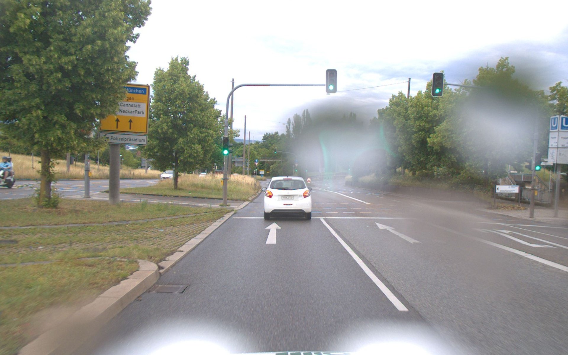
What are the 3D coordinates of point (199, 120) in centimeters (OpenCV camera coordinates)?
(-591, -342, 3176)

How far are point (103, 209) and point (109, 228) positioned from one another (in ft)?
12.7

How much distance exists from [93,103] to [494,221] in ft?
46.5

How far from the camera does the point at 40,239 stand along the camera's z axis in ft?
31.4

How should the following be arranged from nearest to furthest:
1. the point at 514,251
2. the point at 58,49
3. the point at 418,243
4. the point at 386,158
1. the point at 514,251
2. the point at 418,243
3. the point at 58,49
4. the point at 386,158

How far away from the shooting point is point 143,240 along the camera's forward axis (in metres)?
10.4

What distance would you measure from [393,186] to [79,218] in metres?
42.9

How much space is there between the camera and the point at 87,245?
9342mm

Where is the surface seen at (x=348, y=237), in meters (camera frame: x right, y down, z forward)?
(1.43, 1.45, 11.54)

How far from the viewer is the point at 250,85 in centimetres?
2229

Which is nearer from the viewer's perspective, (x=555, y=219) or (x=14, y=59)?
(x=14, y=59)

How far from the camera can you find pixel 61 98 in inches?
565

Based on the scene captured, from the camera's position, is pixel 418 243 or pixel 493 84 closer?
pixel 418 243

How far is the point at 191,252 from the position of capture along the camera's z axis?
31.3 feet

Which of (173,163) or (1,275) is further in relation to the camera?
(173,163)

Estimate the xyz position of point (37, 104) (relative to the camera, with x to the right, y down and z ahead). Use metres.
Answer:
(-6.82, -1.81, 12.97)

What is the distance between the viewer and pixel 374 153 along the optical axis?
60.0 metres

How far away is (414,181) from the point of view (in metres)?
44.7

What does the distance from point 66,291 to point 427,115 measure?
3689 cm

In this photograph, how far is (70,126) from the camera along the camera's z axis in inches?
528

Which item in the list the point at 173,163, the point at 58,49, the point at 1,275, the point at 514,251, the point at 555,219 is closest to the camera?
the point at 1,275

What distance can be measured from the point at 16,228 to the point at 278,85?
1387 centimetres

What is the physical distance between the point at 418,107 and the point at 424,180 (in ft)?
19.8
